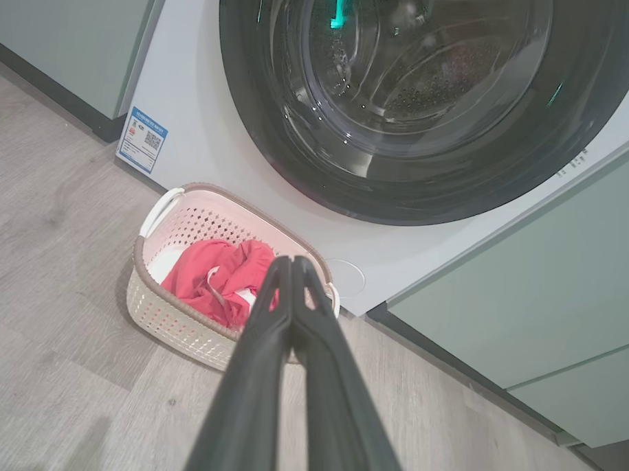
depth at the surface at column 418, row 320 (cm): 76.8
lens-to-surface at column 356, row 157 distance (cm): 52.2
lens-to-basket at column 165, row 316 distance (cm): 43.3
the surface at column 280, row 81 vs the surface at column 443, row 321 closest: surface at column 280, row 81
